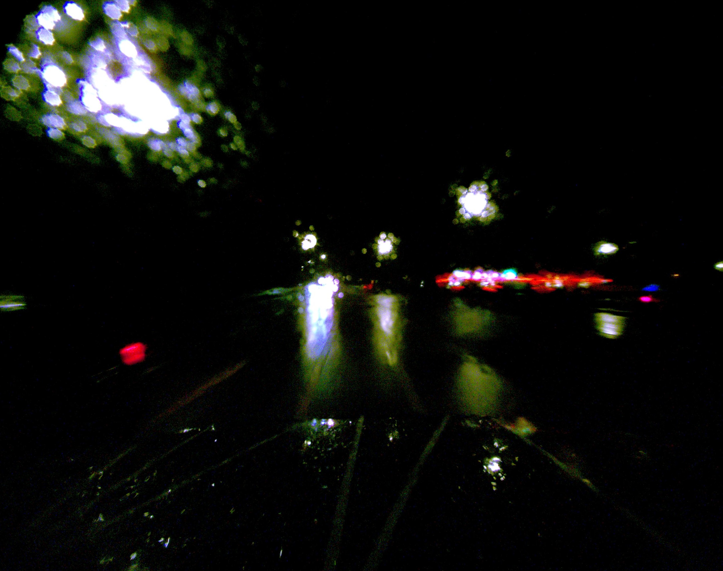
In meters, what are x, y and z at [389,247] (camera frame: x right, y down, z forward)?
(5.06, -7.73, 47.75)

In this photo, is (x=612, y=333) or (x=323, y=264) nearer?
(x=612, y=333)

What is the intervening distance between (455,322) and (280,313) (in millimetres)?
9994

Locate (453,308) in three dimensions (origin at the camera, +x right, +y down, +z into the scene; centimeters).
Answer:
(605, 137, 1691)

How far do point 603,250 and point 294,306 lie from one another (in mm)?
20795

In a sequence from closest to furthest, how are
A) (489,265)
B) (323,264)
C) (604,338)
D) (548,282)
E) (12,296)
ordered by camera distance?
(604,338)
(12,296)
(489,265)
(548,282)
(323,264)

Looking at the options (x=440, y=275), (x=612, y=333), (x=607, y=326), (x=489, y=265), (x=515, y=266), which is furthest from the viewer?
(x=440, y=275)

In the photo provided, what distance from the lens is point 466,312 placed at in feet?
47.8

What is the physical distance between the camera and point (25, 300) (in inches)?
549

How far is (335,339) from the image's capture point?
26.0ft

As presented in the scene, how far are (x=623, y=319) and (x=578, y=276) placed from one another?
5829mm

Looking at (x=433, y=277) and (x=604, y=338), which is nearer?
(x=604, y=338)

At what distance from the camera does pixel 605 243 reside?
15.8 metres

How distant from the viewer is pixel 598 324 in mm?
10126

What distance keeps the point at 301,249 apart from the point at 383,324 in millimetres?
42432

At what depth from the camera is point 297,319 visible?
12957mm

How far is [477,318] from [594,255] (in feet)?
35.6

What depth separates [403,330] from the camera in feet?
30.4

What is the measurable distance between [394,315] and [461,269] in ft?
66.0

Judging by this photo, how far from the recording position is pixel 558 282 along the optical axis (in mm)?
48104

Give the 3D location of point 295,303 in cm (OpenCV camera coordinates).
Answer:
(-605, 132, 2283)

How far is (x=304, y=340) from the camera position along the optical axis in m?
7.98
